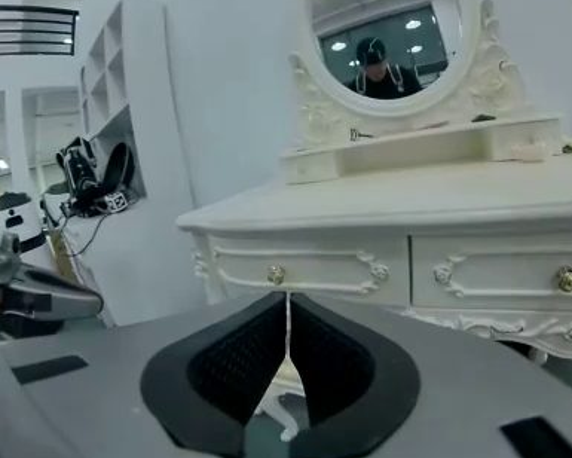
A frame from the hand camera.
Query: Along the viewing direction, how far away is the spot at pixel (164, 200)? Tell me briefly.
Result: Looks like 39.1 inches.
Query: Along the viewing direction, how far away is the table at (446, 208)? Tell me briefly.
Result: Looks like 9.3 inches.
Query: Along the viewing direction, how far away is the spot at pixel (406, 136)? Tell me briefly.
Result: Looks like 17.6 inches.
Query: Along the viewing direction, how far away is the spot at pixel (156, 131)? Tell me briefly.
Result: Looks like 35.7 inches.
